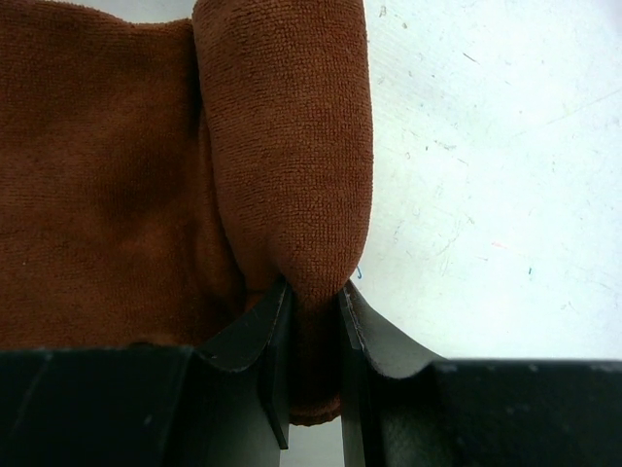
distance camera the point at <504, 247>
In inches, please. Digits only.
9.6

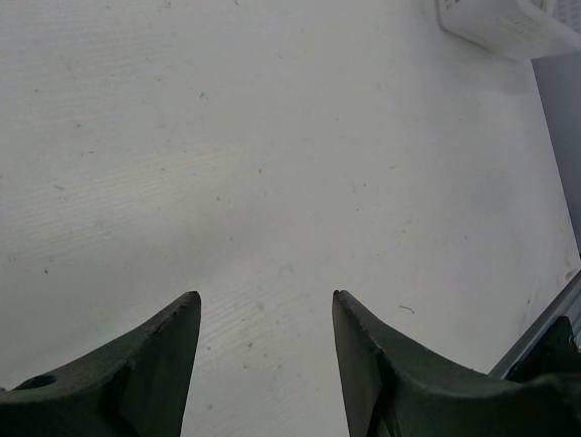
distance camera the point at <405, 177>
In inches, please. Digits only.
16.3

